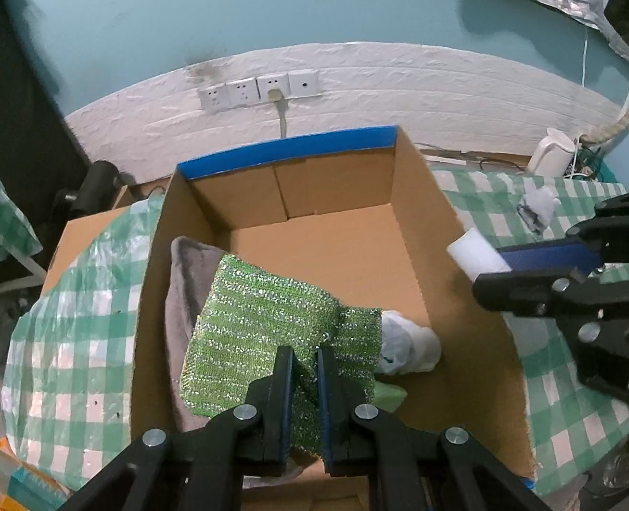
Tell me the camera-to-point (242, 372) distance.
Approximately 119mm.
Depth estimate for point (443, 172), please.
352mm.
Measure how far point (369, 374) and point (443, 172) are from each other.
About 315mm.
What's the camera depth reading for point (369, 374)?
Its depth is about 125mm.
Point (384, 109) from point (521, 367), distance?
Straight line: 841mm.
